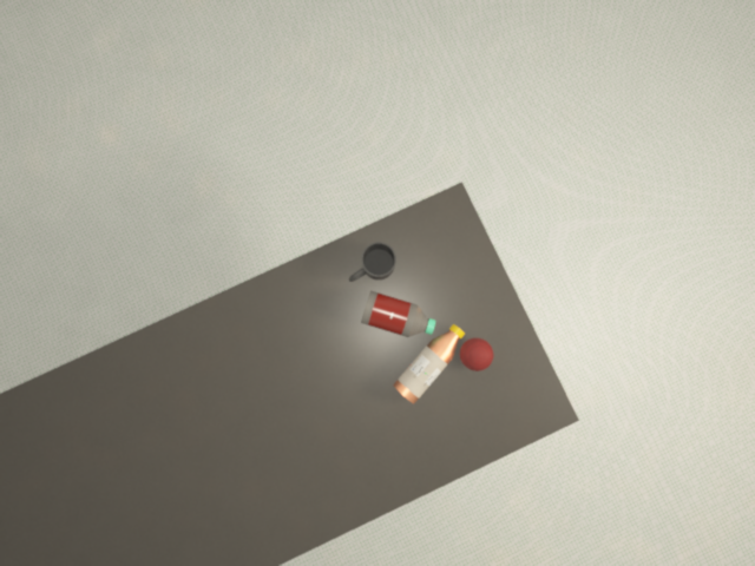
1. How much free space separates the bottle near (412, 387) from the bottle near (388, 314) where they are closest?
0.010 meters
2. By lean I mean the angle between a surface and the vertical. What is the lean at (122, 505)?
90 deg
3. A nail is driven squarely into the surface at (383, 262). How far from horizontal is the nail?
89 deg
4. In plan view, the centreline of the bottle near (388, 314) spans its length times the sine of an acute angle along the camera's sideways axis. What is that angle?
73 deg
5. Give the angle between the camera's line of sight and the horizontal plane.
85 deg
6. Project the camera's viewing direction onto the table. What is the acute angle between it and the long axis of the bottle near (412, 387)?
41 deg
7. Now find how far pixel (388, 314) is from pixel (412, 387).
0.148 meters
